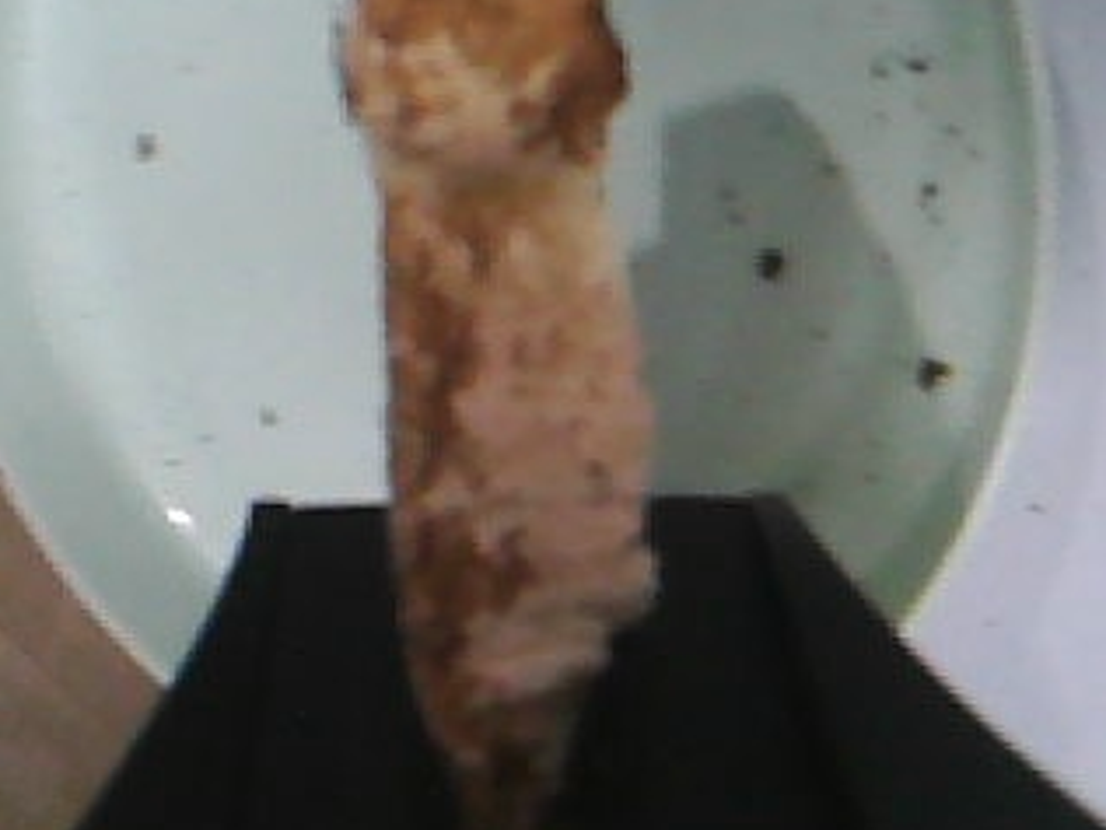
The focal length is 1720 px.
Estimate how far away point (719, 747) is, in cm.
9.0
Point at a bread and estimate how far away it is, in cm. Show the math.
Location: (481, 47)
Endpoints: (389, 346), (630, 322)
Size in the image = √((630 − 389)² + (346 − 322)²) = 242 px
Real size ≈ 1.5 cm
Distance from the camera = focal length × real size / size in the image = 1720 × 1.5 / 242 = 10.7 cm
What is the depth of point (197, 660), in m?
0.099
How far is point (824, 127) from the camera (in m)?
0.221
